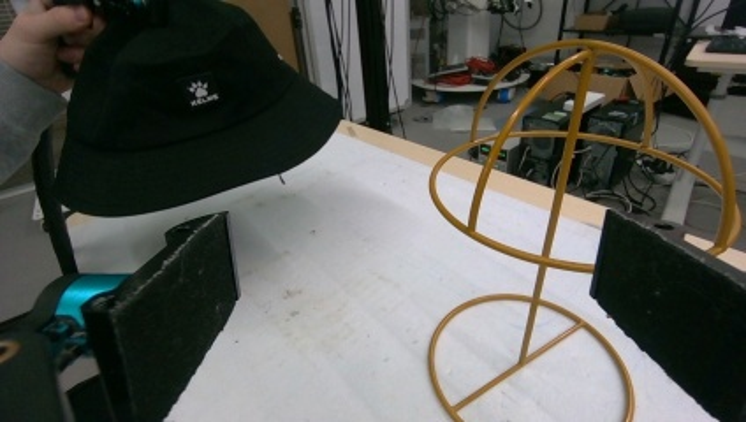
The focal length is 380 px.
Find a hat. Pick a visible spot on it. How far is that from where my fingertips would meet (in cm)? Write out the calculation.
Where the fingertips would meet: pixel (402, 232), depth ≈ 11.2 cm
Hat: pixel (197, 116), depth ≈ 34.4 cm
Ahead = object depth - fingertip depth = 34.4 - 11.2 = 23.2 cm
Right of the fingertips ≈ -16.6 cm
Down from the fingertips ≈ -9.1 cm
Total distance = √(ahead² + right² + down²) = √(23.2² + (-16.6)² + (-9.1)²) = 29.9 cm
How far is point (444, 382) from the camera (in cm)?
31.3
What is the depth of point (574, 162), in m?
1.697
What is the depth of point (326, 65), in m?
2.084
